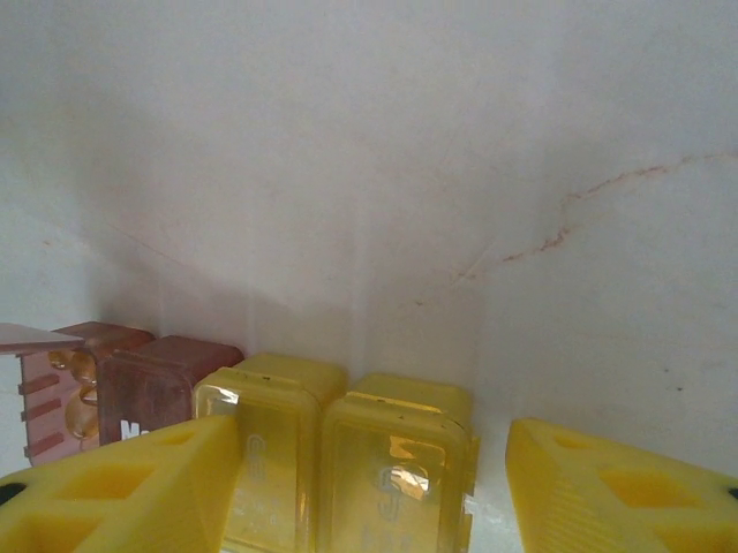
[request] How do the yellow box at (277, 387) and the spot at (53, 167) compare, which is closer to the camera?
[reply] The yellow box at (277, 387)
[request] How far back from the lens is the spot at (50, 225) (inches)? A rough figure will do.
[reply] 5 inches
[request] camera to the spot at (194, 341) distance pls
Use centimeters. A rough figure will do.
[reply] 12 centimeters
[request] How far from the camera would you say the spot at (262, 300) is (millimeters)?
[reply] 115 millimeters
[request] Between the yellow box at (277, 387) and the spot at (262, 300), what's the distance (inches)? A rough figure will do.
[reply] 1 inch
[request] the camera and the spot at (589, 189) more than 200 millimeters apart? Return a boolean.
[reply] False
